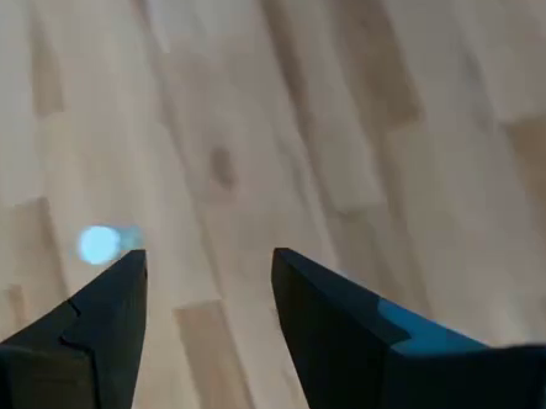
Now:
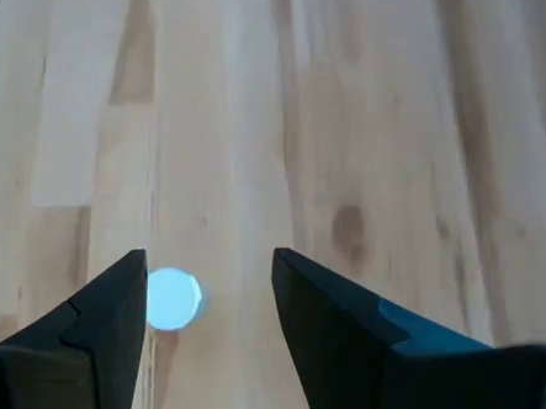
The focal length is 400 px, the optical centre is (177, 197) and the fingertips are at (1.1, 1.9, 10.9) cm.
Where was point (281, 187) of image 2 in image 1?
[170, 148]
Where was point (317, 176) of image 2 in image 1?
[192, 133]
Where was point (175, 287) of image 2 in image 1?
[100, 239]
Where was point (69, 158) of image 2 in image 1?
[21, 165]
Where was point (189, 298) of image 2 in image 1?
[110, 243]
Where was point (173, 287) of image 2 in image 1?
[99, 240]
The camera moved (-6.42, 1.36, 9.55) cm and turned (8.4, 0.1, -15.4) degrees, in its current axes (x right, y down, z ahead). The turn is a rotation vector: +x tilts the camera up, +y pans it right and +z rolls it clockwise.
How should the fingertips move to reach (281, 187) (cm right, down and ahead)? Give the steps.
In image 1: (170, 148)
Lens distortion: small
With the camera's turn undone = (170, 148) rotated by (-8.4, -0.1, 15.4) degrees = (175, 206)
Parallax in x = 175 - 281 = -106 px
Pixels from centre = 175 - 177 = -2 px
Depth = (focal length * move right - pixels from centre * move ahead) / parallax = (400 * (-6.42) - (-2) * 9.55) / (-106) = (-2568 - (-19.1)) / (-106) = -2548.9 / (-106) = 24.0 cm
Right of the camera = (x - centre x) * depth / focal length = (281 - 177) * 24.0 / 400 = 6.2 cm
Down from the camera = (y - centre y) * depth / focal length = (187 - 197) * 24.0 / 400 = -0.6 cm
Offset = (right, down, depth) - fingertips = (6.2, -0.6, 24.0) - (1.1, 1.9, 10.9) = (5.1, -2.5, 13.1) cm
Between the fingers? no
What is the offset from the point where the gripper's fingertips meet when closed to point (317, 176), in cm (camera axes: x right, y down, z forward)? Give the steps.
In image 1: (192, 133)
Lens distortion: small
With the camera's turn undone = (192, 133) rotated by (-8.4, -0.1, 15.4) degrees = (200, 198)
Parallax in x = 200 - 317 = -117 px
Pixels from centre = 200 - 177 = 23 px
Depth = (focal length * move right - pixels from centre * move ahead) / parallax = (400 * (-6.42) - 23 * 9.55) / (-117) = (-2568 - 219.65) / (-117) = -2787.65 / (-117) = 23.8 cm
Right of the camera = (x - centre x) * depth / focal length = (317 - 177) * 23.8 / 400 = 8.3 cm
Down from the camera = (y - centre y) * depth / focal length = (176 - 197) * 23.8 / 400 = -1.2 cm
Offset = (right, down, depth) - fingertips = (8.3, -1.2, 23.8) - (1.1, 1.9, 10.9) = (7.2, -3.1, 12.9) cm
Between the fingers? no
